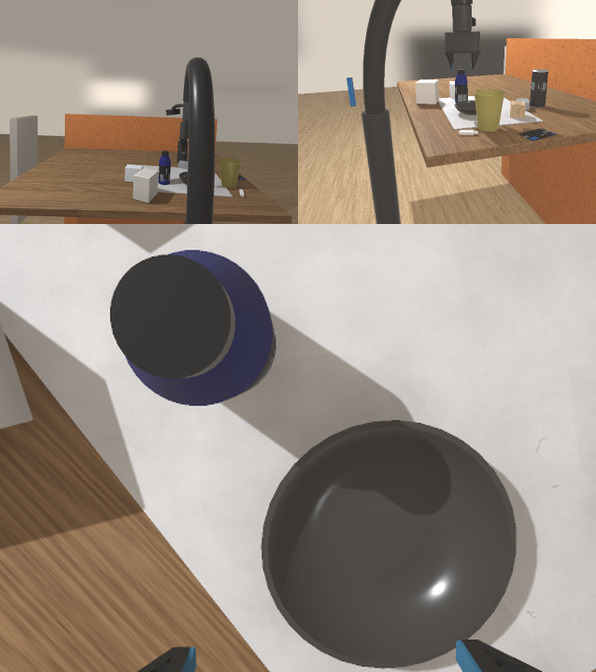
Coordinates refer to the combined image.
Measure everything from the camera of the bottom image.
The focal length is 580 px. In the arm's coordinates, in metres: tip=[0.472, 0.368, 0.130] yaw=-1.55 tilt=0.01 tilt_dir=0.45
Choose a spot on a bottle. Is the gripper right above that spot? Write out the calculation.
Bottle: pixel (193, 327)
Going straight down, the gripper lands at: (306, 517)
Gap right in the image: about -0.032 m
Gap up in the image: about 0.081 m
Image right, in the arm's axes = (cos(yaw), sin(yaw)) = (cos(-1.55), sin(-1.55)) = (0.021, -1.000)
Image up, in the arm's axes = (-sin(yaw), cos(yaw)) = (1.000, 0.021)
Move = gap right * image right + gap up * image up = -0.032 * (0.021, -1.000) + 0.081 * (1.000, 0.021) = (0.080, 0.034) m
Target = tip + move = (0.472, 0.368) + (0.080, 0.034) = (0.552, 0.402) m
Length of the move = sqrt(0.080^2 + 0.034^2) = 0.087 m
Lined up (within 0.02 m)? 0.087 >= 0.02, so no
